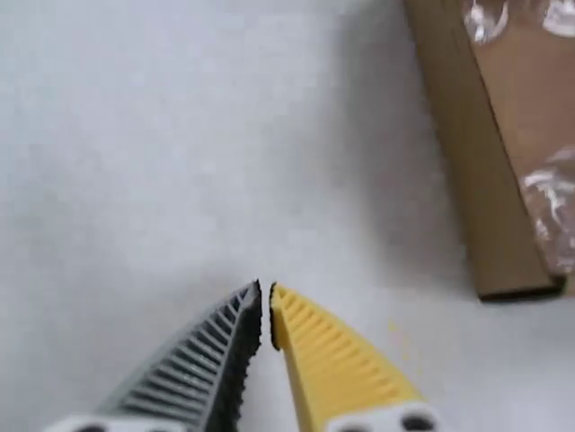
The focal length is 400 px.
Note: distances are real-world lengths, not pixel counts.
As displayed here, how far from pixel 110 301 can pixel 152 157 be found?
0.229 feet

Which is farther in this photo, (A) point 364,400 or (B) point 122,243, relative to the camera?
(B) point 122,243

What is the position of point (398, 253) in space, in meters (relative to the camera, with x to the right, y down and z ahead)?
(0.050, 0.016, 0.181)

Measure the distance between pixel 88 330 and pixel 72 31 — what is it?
6.53 inches

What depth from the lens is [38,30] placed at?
0.763ft

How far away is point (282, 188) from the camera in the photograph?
0.626ft

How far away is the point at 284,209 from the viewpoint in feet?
0.62

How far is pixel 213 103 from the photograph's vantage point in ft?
0.67

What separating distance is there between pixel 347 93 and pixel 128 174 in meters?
0.11

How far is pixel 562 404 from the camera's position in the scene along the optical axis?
0.521 feet

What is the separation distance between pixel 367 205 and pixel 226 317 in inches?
3.74

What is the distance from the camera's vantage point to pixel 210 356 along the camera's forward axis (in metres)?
0.10

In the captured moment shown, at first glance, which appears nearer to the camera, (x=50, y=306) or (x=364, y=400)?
(x=364, y=400)

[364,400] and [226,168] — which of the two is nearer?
[364,400]

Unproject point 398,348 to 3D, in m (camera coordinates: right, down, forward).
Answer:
(0.047, 0.054, 0.169)

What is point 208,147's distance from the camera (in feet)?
0.65

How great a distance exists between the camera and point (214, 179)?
0.632ft

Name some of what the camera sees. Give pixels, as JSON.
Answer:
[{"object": "box wall", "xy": [463, 172]}]
